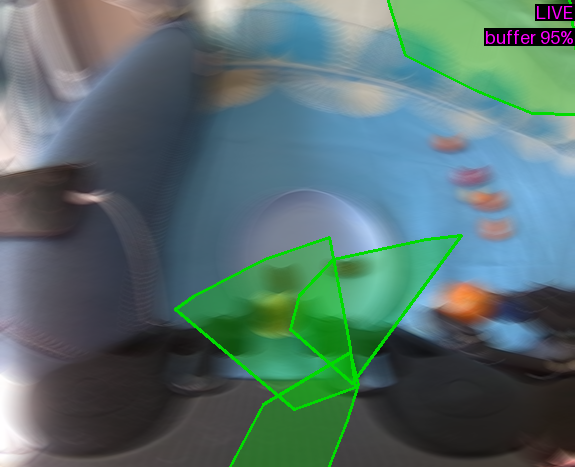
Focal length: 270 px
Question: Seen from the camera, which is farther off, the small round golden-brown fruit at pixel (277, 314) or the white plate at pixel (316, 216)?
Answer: The white plate

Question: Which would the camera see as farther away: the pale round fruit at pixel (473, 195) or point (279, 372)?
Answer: The pale round fruit at pixel (473, 195)

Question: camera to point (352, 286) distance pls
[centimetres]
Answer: Roughly 31.4 centimeters

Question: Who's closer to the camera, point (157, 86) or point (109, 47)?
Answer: Point (157, 86)

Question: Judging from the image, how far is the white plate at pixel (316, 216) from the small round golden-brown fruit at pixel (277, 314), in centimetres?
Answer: Roughly 23.5 centimeters

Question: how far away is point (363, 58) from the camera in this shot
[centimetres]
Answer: Roughly 48.9 centimeters

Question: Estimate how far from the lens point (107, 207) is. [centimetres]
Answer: Roughly 21.4 centimeters

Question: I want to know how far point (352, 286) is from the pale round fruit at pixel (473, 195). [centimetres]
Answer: Roughly 30.5 centimeters

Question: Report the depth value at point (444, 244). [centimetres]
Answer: Roughly 35.1 centimeters

